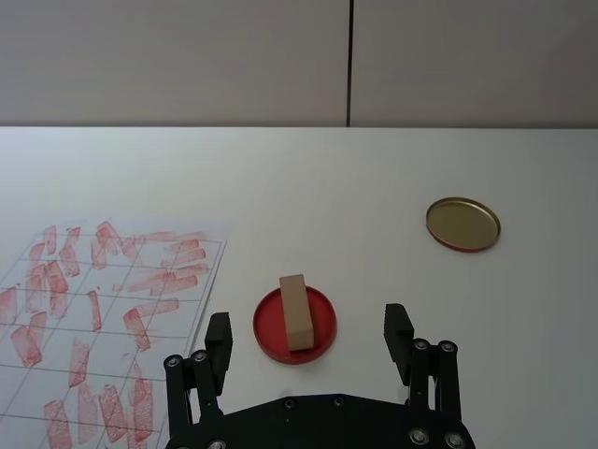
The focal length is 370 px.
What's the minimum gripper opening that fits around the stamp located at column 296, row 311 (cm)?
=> 1.7cm
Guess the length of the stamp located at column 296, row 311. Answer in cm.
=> 5.4cm
